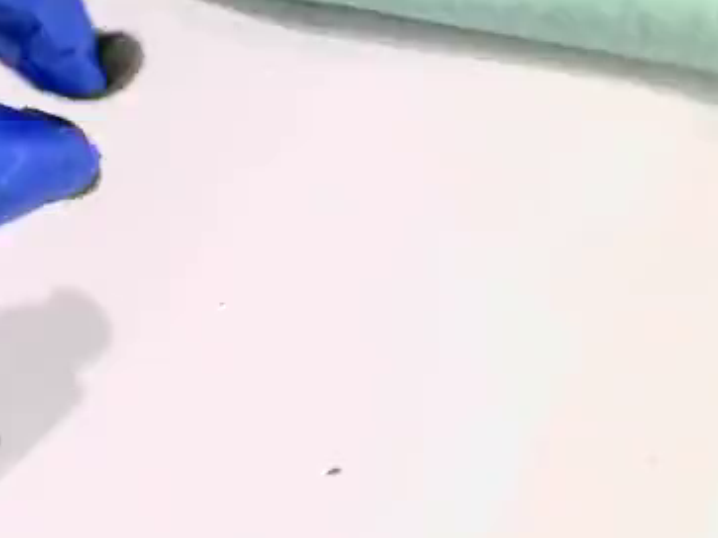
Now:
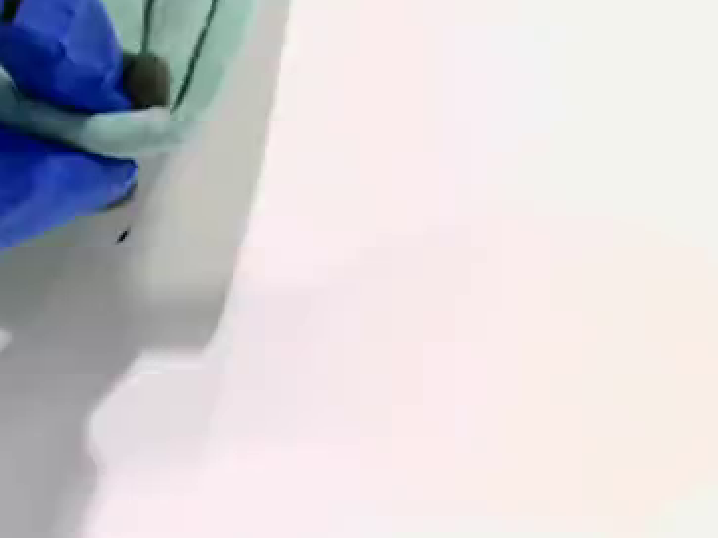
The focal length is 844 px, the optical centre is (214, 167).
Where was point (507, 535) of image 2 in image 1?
out of view
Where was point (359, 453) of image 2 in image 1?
out of view
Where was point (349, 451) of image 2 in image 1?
out of view
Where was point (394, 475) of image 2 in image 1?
out of view
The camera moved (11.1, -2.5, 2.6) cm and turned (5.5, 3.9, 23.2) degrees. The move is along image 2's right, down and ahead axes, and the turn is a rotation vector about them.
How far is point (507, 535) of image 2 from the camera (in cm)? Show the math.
In image 1: out of view, so can't triangulate
Estimated depth ≈ 13.4 cm
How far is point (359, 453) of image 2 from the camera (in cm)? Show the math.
In image 1: out of view, so can't triangulate
Estimated depth ≈ 14.4 cm
